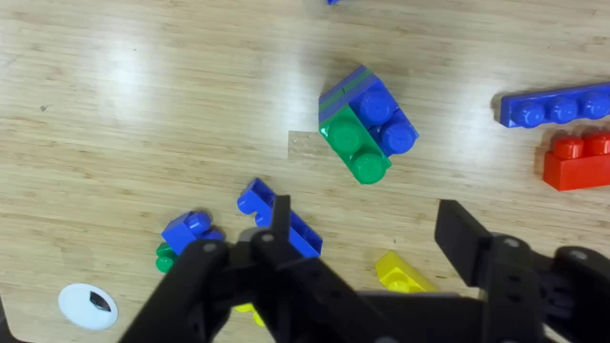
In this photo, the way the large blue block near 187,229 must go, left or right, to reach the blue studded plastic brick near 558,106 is right.
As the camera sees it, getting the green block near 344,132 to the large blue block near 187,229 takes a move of 18 centimeters to the left, 10 centimeters down and 17 centimeters forward.
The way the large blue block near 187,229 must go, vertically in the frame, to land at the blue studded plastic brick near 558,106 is up.
